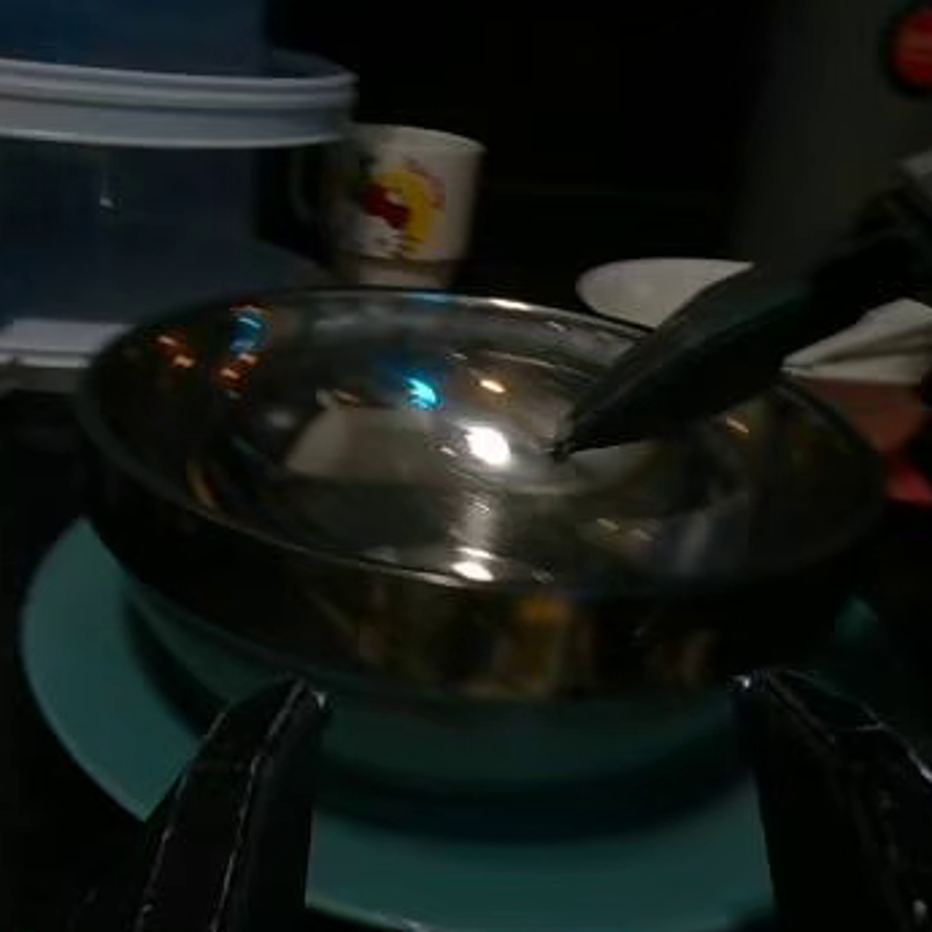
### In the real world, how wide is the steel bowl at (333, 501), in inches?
5.1 inches

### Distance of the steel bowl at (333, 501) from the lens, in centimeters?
25.1 centimeters

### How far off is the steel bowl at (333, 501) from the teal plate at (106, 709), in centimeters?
6.6 centimeters

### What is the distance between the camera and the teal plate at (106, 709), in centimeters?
22.9 centimeters

